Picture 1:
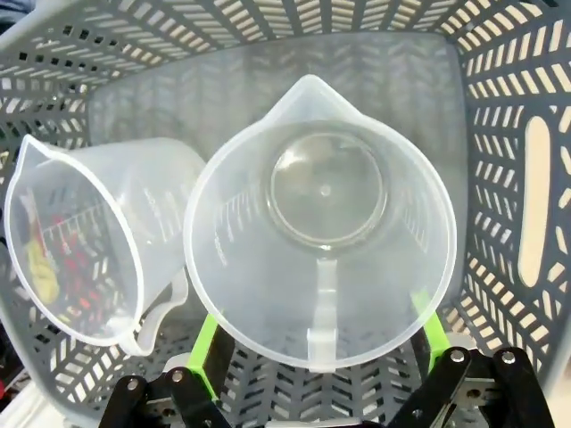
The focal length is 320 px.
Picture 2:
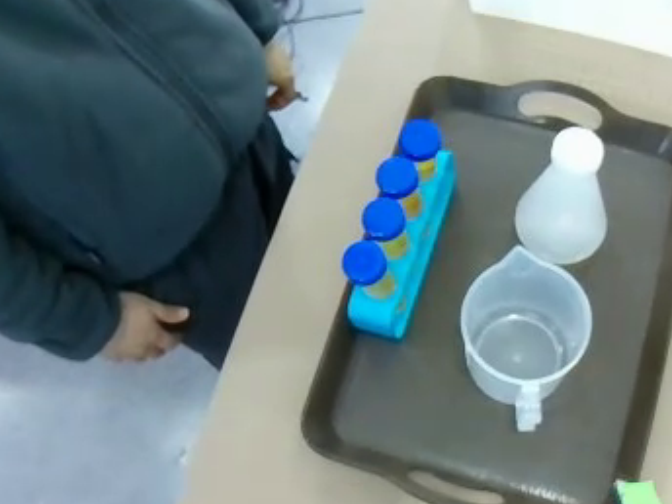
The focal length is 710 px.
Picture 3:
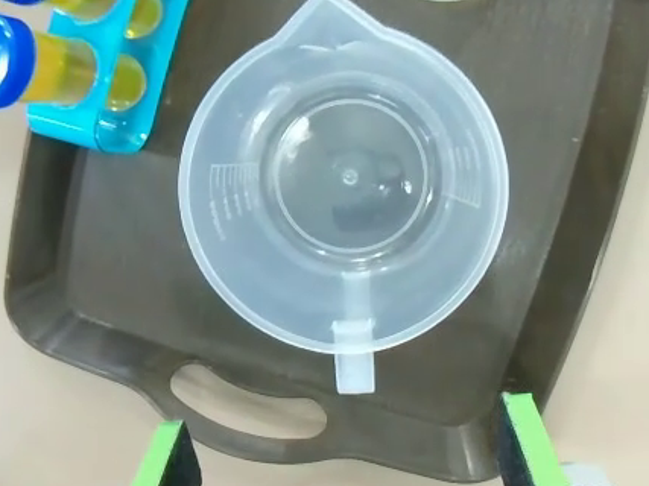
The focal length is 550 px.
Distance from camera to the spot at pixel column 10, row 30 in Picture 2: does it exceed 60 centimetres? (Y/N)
N

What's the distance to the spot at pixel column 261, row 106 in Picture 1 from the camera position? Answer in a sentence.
Measured from the camera, the spot at pixel column 261, row 106 in Picture 1 is 20.2 centimetres away.

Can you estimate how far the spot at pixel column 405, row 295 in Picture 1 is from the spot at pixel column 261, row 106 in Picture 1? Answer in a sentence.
The estimated distance from the spot at pixel column 405, row 295 in Picture 1 to the spot at pixel column 261, row 106 in Picture 1 is 14.5 centimetres.

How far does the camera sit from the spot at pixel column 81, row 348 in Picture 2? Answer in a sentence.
From where the picture was taken, the spot at pixel column 81, row 348 in Picture 2 is about 72.3 centimetres away.

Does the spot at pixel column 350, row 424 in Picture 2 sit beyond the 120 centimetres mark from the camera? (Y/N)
N

